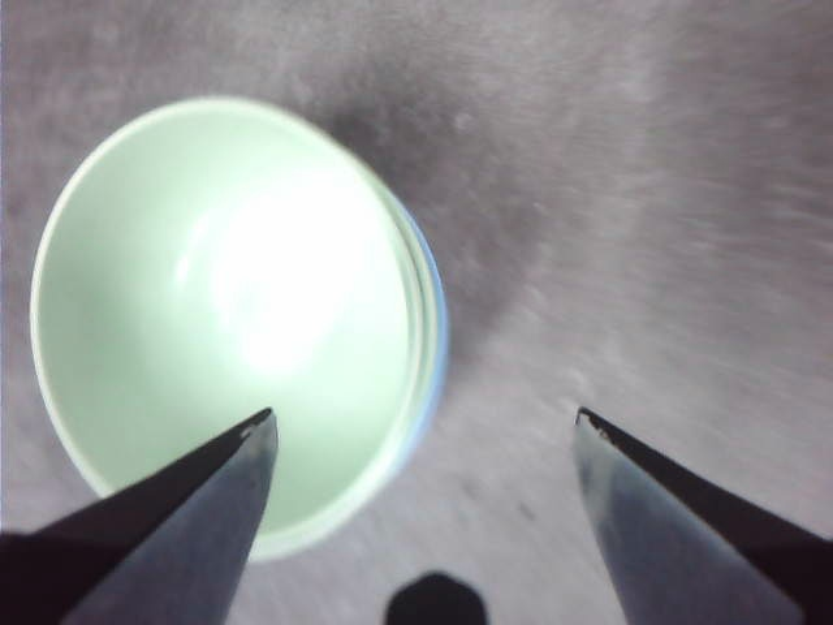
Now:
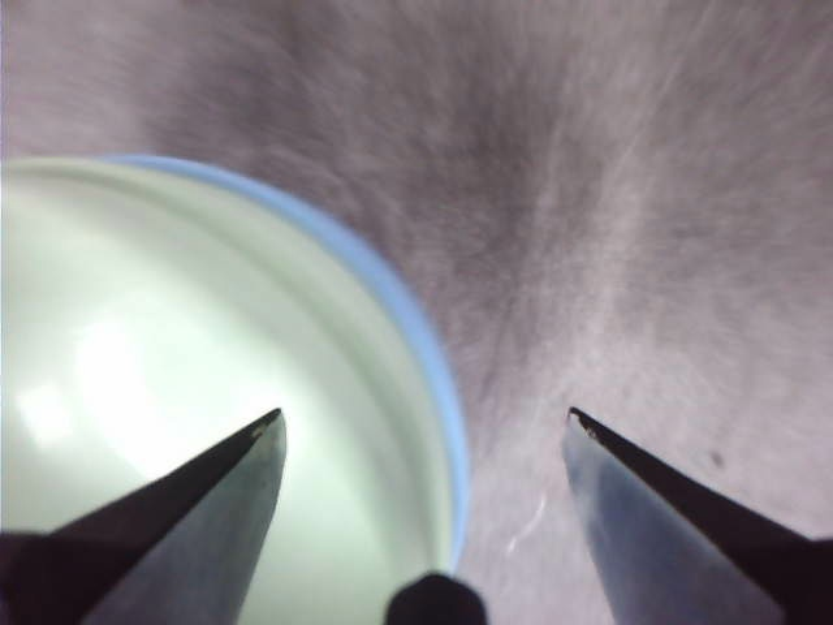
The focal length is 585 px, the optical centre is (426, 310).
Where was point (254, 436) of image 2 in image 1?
on the gripper
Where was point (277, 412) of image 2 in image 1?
on the gripper
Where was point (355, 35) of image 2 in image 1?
out of view
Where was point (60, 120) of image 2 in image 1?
[574, 298]
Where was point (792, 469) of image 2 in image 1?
out of view
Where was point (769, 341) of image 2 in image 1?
out of view
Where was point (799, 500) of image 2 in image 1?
out of view
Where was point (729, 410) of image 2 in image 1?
out of view
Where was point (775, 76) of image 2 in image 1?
out of view
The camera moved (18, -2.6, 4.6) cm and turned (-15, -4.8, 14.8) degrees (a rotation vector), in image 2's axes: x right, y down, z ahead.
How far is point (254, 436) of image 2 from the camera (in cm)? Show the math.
Match in image 1: it moves with the camera, so can't triangulate
Depth ≈ 11.2 cm
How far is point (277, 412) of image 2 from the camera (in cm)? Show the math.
Match in image 1: it moves with the camera, so can't triangulate
Depth ≈ 12.8 cm
